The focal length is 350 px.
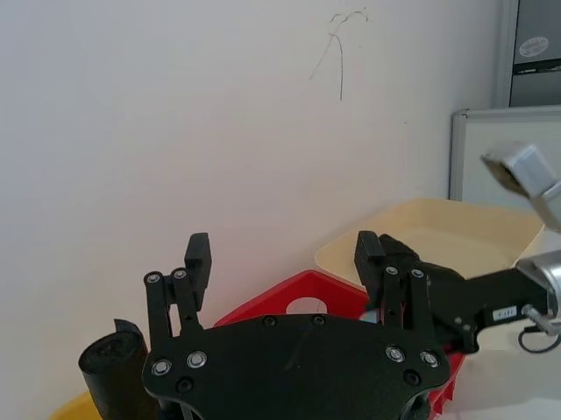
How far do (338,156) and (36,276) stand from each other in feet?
1.648

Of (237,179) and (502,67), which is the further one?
(502,67)

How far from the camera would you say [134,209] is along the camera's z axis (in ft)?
1.349

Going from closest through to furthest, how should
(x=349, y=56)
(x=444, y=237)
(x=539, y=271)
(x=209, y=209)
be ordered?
(x=539, y=271) < (x=209, y=209) < (x=349, y=56) < (x=444, y=237)

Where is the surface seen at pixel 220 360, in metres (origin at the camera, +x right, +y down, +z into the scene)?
(-0.019, 0.047, 0.109)

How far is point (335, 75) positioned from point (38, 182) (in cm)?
47.6

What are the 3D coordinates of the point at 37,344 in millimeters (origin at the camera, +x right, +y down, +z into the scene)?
(-253, 139, 357)

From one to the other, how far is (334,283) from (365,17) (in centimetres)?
47.5

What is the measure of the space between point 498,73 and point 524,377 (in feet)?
2.700

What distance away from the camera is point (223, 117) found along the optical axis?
0.473 m

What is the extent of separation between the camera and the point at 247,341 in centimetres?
11.5

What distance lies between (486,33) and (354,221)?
2.150 ft

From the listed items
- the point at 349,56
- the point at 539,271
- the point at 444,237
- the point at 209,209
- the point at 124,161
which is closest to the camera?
the point at 539,271

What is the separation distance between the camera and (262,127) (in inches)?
20.59

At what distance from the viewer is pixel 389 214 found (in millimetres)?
751

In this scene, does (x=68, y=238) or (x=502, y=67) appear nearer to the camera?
(x=68, y=238)

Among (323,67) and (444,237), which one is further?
(444,237)

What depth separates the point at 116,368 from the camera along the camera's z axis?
10.17 inches

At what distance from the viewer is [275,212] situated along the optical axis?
1.886 feet

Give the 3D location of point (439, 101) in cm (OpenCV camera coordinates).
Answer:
(38.6, -26.7, 82.7)

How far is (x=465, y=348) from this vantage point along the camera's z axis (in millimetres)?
285

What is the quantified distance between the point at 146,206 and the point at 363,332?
361 mm

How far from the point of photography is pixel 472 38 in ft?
2.831
